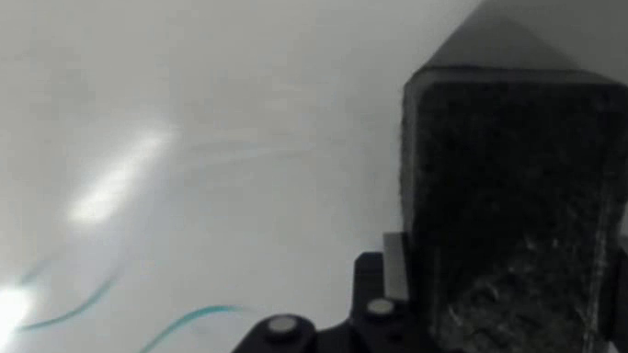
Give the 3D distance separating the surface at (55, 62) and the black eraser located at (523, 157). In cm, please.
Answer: It's about 11.0 cm.
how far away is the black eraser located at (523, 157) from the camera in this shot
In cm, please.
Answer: It's about 13.2 cm away.
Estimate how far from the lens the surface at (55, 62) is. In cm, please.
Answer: 15.6 cm, roughly.
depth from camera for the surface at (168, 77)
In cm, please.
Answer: Depth: 15.7 cm.
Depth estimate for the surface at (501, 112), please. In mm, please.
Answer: 130 mm from the camera.
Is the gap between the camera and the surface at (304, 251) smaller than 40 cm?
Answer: yes
